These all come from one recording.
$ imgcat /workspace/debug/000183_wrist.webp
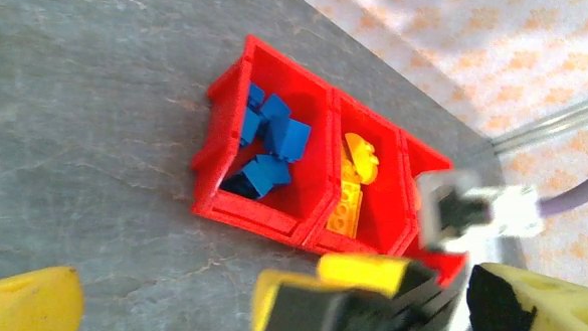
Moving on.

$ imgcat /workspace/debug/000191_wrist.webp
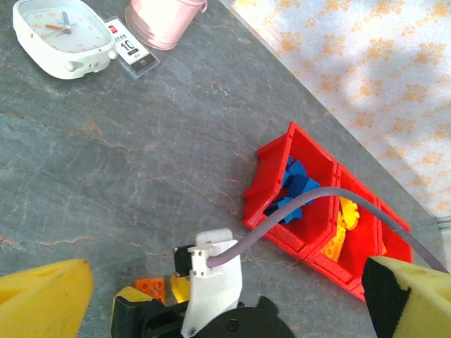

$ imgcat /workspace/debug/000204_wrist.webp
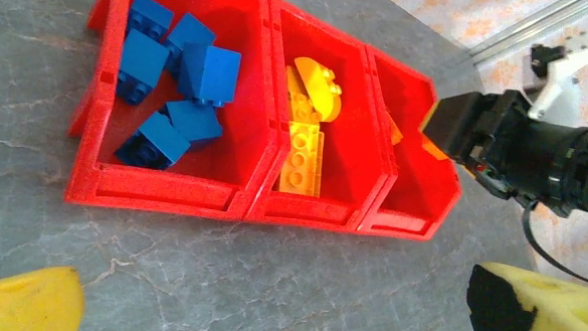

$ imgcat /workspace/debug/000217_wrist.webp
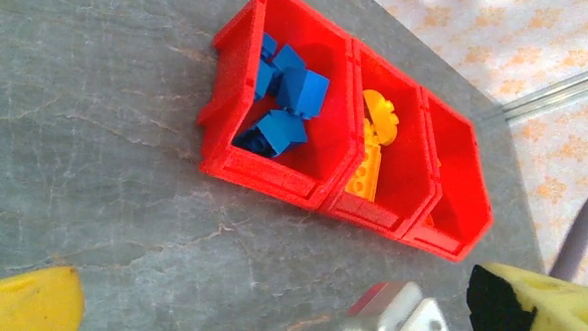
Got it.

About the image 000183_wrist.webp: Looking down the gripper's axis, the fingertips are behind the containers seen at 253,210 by 23.0 centimeters.
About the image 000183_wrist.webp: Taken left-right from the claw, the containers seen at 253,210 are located 1.7 centimeters to the left.
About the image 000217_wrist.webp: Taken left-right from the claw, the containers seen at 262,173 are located 0.8 centimeters to the left.
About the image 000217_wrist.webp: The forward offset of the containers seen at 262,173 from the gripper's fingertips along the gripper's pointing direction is 21.1 centimeters.
